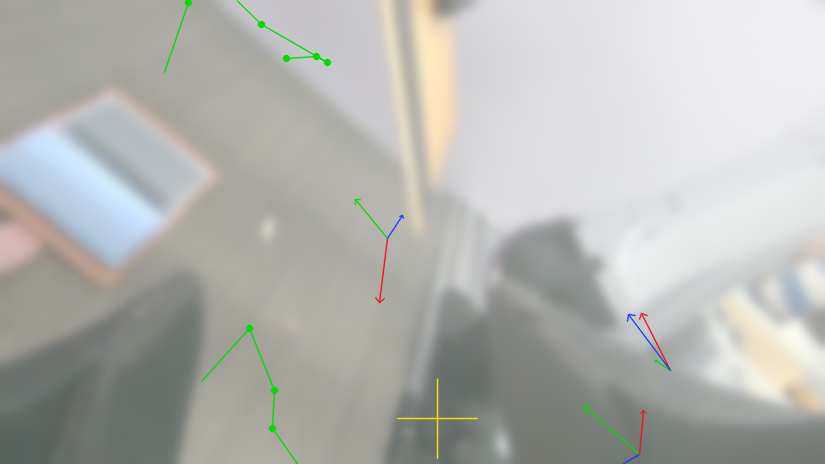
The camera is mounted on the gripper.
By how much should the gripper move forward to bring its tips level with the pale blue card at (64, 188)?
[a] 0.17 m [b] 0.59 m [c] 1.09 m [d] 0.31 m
a
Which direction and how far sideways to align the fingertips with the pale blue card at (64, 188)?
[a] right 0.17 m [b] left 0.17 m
b
